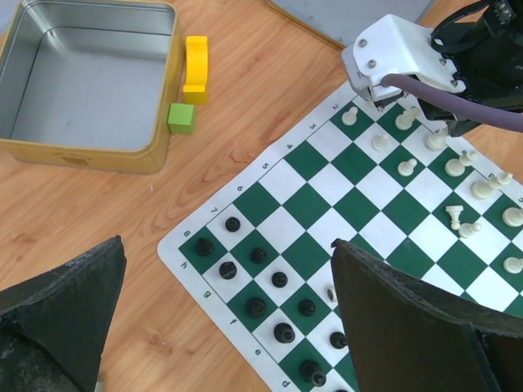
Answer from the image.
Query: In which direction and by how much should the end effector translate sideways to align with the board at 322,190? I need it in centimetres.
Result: I'd say 9.8 centimetres to the right.
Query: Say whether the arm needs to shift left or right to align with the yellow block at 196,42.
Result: Left.
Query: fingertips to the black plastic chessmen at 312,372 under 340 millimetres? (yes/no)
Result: Yes
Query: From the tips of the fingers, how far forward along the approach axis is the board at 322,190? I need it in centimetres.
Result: Looks like 17.5 centimetres.
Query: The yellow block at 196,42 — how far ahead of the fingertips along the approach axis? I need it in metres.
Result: It's 0.327 metres.
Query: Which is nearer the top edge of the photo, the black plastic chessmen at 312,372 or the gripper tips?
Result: The gripper tips are nearer the top of the photo than the black plastic chessmen at 312,372.
